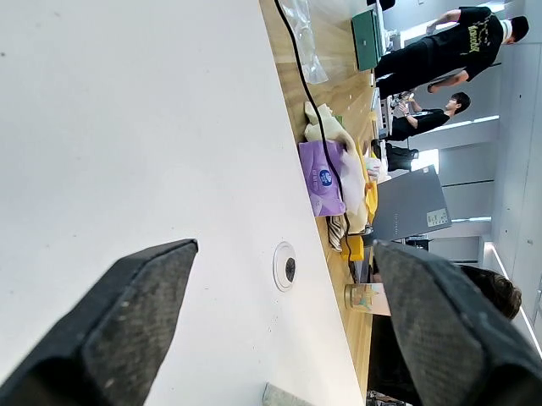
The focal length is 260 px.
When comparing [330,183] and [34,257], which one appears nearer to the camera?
[34,257]

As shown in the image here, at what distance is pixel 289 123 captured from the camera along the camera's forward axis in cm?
37.7

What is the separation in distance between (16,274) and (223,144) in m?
0.169

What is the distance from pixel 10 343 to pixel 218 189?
0.514ft

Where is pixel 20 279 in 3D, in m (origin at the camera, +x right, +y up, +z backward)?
(-0.108, -0.024, -0.106)

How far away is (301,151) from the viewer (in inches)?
15.76

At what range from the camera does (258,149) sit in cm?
29.0

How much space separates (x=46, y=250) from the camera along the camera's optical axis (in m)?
0.115

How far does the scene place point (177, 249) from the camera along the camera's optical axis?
8.3 cm

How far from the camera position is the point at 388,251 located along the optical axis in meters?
0.089

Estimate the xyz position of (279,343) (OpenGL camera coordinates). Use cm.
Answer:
(0.1, -14.4, -30.4)

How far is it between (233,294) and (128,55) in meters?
0.192

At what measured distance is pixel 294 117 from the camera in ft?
1.353

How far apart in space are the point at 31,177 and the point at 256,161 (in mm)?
197

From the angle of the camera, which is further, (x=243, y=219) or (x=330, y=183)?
(x=330, y=183)

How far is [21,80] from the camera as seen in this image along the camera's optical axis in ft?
0.361

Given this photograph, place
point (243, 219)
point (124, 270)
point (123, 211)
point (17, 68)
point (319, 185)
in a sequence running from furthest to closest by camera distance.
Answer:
point (319, 185) → point (243, 219) → point (123, 211) → point (17, 68) → point (124, 270)

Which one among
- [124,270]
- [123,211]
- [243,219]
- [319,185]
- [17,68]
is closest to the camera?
[124,270]

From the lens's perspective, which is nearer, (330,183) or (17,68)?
(17,68)

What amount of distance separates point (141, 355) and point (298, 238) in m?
0.320

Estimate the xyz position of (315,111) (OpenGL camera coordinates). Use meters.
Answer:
(0.057, 0.175, -0.401)

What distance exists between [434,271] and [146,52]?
8.09 inches

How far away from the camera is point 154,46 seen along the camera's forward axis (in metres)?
0.175
